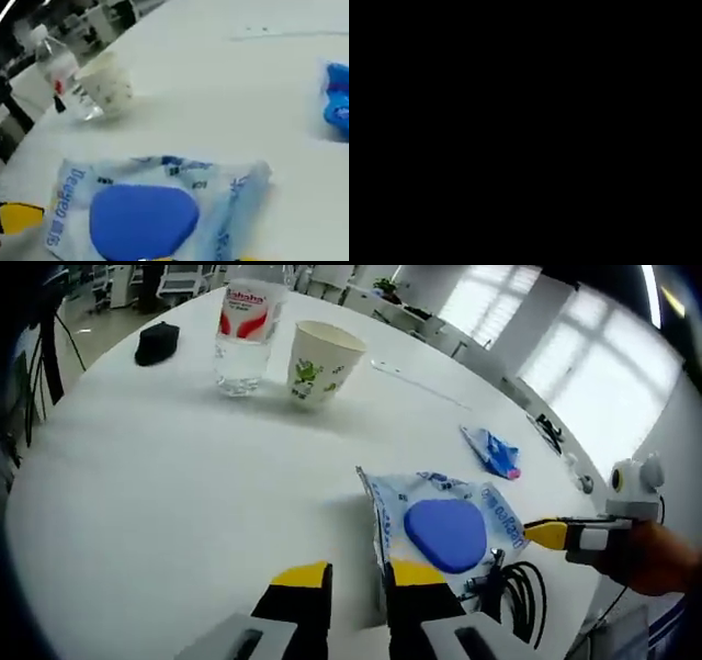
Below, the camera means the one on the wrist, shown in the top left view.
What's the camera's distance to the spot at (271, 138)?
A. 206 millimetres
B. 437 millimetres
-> A
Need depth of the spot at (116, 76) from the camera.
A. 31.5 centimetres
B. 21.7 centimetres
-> A
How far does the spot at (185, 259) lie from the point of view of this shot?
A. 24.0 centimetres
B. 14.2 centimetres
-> B
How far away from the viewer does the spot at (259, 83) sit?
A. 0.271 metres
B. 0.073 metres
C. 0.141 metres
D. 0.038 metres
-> A
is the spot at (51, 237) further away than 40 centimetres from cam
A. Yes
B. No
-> B
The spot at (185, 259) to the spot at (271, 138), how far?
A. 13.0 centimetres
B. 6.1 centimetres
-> A
